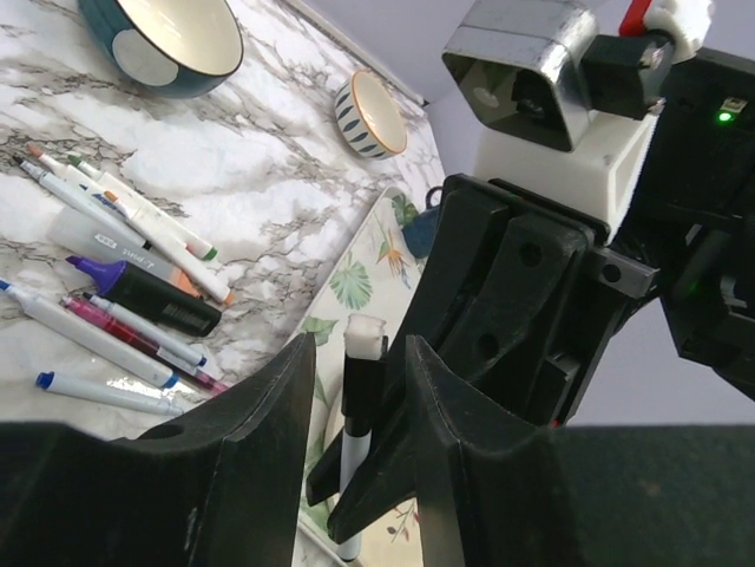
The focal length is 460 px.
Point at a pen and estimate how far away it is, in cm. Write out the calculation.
Pixel: (53, 383)
Opposite edges: (37, 379), (180, 409)
Size in the image = sqrt((180 - 37)^2 + (409 - 379)^2) = 146 px
True size ≈ 8.2 cm
Depth = focal length * true size / size in the image = 460 * 8.2 / 146 = 25.8 cm
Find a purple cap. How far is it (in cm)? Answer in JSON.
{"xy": [106, 274], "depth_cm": 27.3}
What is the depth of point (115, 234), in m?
0.290
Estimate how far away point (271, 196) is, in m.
0.443
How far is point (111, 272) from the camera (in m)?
0.274
